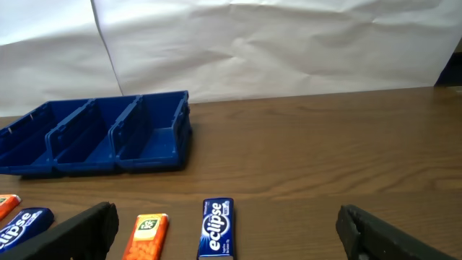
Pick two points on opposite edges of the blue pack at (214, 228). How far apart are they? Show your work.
True span: about 3.6 cm
Edges: (201, 228), (233, 228)
Span in pixels = 233 - 201 = 32 px
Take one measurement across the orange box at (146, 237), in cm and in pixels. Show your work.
True span: about 3.8 cm
Edges: (132, 233), (163, 242)
Span in pixels = sqrt((163 - 132)^2 + (242 - 233)^2) = 32 px
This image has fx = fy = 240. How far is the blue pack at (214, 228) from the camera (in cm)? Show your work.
Distance = focal length * true span / span in pixels = 240 * 3.6 / 32 = 27.0 cm
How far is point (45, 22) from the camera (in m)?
0.50
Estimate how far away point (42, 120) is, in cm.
44.7
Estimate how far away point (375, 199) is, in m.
0.31
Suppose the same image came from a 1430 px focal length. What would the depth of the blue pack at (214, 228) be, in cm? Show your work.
Distance = focal length * true span / span in pixels = 1430 * 3.6 / 32 = 160.9 cm
